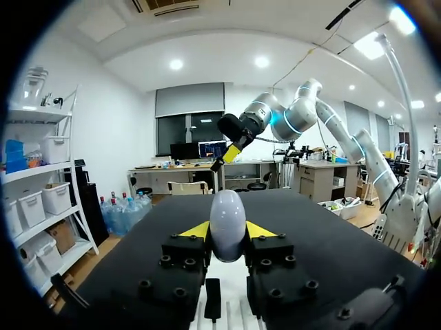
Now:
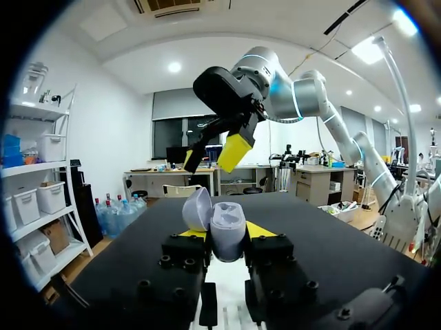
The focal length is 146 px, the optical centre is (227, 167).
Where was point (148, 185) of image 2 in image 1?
[152, 182]
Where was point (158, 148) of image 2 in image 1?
[162, 144]
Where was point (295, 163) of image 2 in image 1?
[298, 158]
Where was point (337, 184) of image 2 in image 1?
[341, 180]
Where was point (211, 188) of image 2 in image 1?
[215, 184]
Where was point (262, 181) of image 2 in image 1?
[266, 176]
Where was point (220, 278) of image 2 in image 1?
[223, 273]
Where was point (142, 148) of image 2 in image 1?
[146, 145]
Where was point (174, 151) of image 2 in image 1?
[178, 148]
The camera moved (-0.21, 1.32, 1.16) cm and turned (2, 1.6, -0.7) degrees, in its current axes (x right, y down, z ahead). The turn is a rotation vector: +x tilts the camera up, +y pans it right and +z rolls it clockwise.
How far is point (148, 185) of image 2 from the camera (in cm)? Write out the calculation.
In image 1: (152, 182)
Lens distortion: too large to triangulate
Depth ≈ 282.1 cm
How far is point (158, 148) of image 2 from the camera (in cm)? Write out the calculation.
In image 1: (162, 144)
Lens distortion: too large to triangulate
Depth ≈ 293.9 cm
